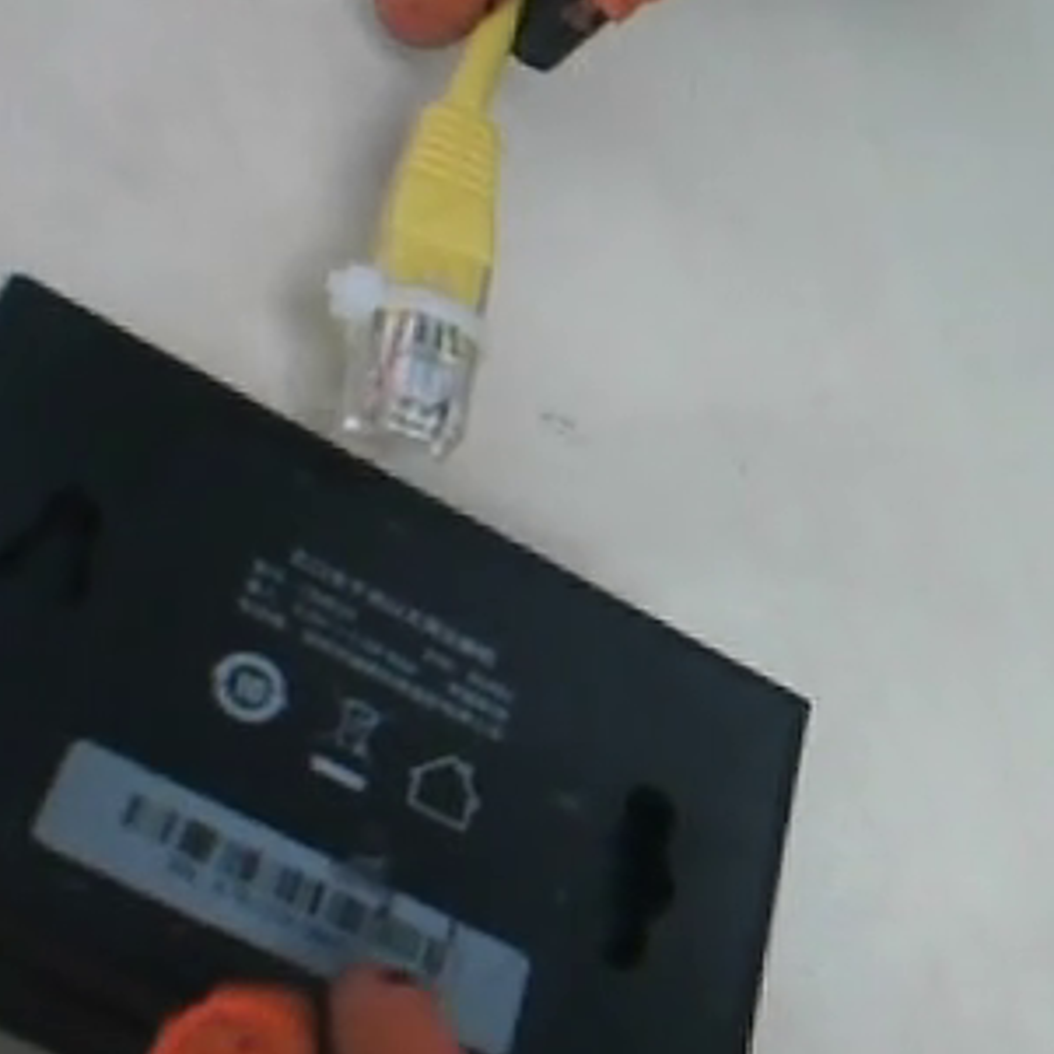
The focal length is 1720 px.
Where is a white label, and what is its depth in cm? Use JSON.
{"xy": [288, 887], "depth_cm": 12.5}
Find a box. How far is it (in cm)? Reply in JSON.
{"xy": [253, 646], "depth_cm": 13.3}
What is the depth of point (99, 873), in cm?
12.0
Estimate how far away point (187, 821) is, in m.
0.125
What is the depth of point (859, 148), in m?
0.232
